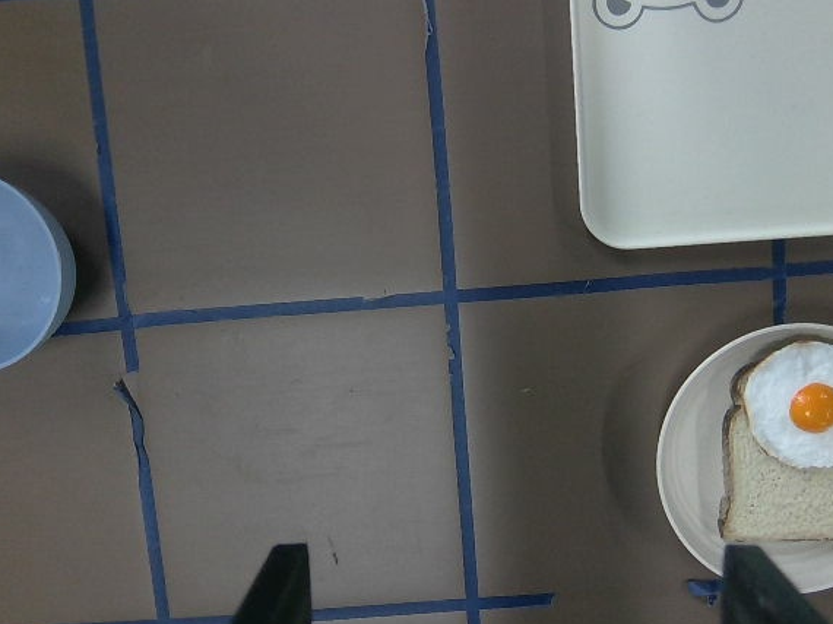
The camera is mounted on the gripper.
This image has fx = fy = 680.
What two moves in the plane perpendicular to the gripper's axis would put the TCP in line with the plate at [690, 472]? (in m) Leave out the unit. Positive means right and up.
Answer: 0.162, -0.095
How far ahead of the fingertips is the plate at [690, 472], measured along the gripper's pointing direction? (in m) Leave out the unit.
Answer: 0.340
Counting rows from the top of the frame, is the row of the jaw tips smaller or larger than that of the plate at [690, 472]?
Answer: larger
